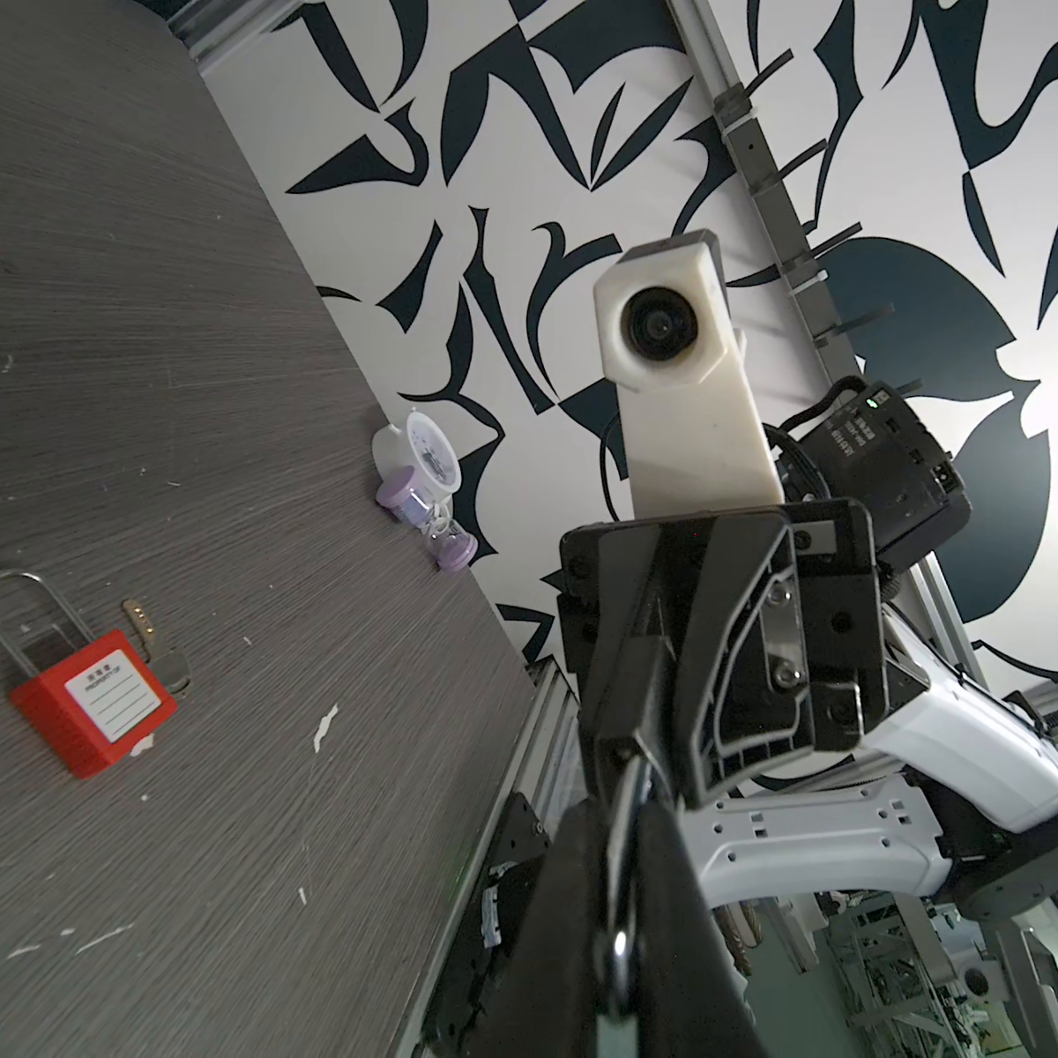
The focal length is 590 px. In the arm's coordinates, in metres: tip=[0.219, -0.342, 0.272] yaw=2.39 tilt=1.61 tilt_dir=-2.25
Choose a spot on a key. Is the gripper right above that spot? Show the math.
Key: at (630, 796)
Going straight down, the gripper lands at: (605, 848)
Gap right in the picture ≈ -0.003 m
Gap up in the picture ≈ 0.004 m
Picture right, in the arm's axes = (cos(yaw), sin(yaw)) = (cos(2.39), sin(2.39)) = (-0.731, 0.683)
Picture up, in the arm's axes = (-sin(yaw), cos(yaw)) = (-0.683, -0.731)
Move = gap right × picture right + gap up × picture up = -0.003 × (-0.731, 0.683) + 0.004 × (-0.683, -0.731) = (-0.001, -0.005) m
Target = tip + move = (0.219, -0.342) + (-0.001, -0.005) = (0.218, -0.347) m
Distance to move = √((-0.001)² + (-0.005)²) = 0.005 m
Lined up (within 0.02 m)? 0.005 < 0.02, so yes
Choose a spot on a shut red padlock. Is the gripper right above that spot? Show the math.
Shut red padlock: at (97, 697)
Going straight down, the gripper lands at: (605, 848)
Gap right in the picture ≈ -0.034 m
Gap up in the picture ≈ 0.141 m
Picture right, in the arm's axes = (cos(yaw), sin(yaw)) = (cos(2.39), sin(2.39)) = (-0.731, 0.683)
Picture up, in the arm's axes = (-sin(yaw), cos(yaw)) = (-0.683, -0.731)
Move = gap right × picture right + gap up × picture up = -0.034 × (-0.731, 0.683) + 0.141 × (-0.683, -0.731) = (-0.071, -0.126) m
Target = tip + move = (0.219, -0.342) + (-0.071, -0.126) = (0.148, -0.468) m
Distance to move = √((-0.071)² + (-0.126)²) = 0.145 m
Lined up (within 0.02 m)? 0.145 ≥ 0.02, so no
